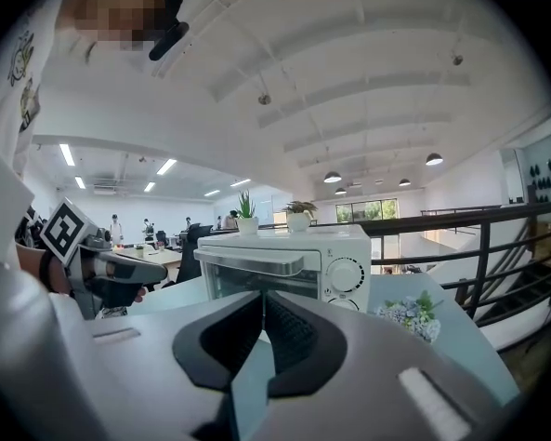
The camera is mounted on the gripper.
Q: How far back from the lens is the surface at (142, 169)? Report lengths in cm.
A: approximately 307.4 centimeters
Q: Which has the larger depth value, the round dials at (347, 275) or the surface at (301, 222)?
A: the surface at (301, 222)
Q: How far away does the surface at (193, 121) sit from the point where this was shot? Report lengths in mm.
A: approximately 1894 millimeters
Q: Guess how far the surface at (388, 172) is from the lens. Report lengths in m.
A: approximately 4.612 meters
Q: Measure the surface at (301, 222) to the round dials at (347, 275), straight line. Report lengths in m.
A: approximately 0.182 meters
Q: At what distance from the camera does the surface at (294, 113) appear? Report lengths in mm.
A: approximately 2799 millimeters
